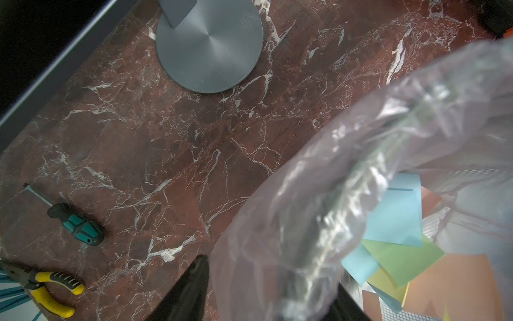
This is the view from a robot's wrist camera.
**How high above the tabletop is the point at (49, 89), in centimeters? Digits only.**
17.8

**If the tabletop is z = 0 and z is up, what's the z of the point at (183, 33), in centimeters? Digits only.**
1.5

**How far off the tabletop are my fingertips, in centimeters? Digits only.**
22.5

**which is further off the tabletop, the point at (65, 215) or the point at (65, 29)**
point at (65, 29)

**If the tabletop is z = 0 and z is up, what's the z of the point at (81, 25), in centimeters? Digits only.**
19.0

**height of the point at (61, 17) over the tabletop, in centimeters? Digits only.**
20.2

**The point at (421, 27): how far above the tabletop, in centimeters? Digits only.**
0.0

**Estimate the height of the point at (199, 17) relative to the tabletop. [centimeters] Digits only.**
1.6

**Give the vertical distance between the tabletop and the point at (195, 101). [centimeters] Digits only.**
0.0

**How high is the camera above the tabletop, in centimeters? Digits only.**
32.4

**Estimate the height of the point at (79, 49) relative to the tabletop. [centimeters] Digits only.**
18.2

